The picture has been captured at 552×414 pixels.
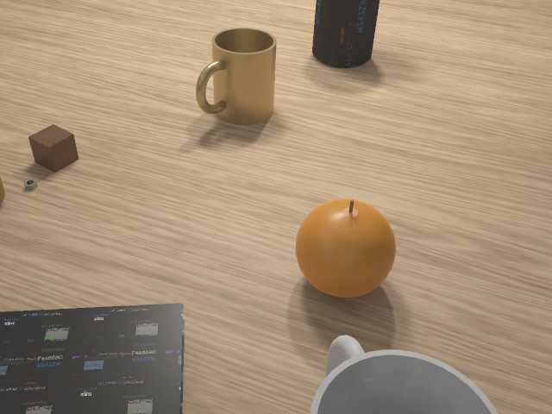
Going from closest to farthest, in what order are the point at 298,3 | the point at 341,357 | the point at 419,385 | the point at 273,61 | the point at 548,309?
the point at 419,385 → the point at 341,357 → the point at 548,309 → the point at 273,61 → the point at 298,3

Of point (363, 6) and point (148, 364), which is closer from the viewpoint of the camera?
point (148, 364)

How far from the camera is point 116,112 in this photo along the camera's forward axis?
64.0cm

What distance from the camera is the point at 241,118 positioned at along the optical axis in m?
0.62

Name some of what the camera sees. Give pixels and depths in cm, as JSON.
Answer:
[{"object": "mug", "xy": [240, 76], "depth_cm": 59.4}]

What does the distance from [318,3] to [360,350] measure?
530 mm

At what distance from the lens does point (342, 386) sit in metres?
0.27

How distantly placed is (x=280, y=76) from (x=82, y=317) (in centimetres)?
42.4

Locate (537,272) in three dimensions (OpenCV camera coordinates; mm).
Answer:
(210, 52, 473)

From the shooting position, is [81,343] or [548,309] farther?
[548,309]

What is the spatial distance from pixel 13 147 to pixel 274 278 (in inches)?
12.14

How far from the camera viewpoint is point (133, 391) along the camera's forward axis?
35.3cm

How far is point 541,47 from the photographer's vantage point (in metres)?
0.82

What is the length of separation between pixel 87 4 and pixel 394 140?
53.5 centimetres

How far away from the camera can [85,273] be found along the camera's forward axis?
0.45 metres

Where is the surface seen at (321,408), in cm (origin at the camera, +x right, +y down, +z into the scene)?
(2.0, 8.9, 26.1)

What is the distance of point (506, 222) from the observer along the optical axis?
20.48 inches

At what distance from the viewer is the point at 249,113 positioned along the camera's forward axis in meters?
0.62
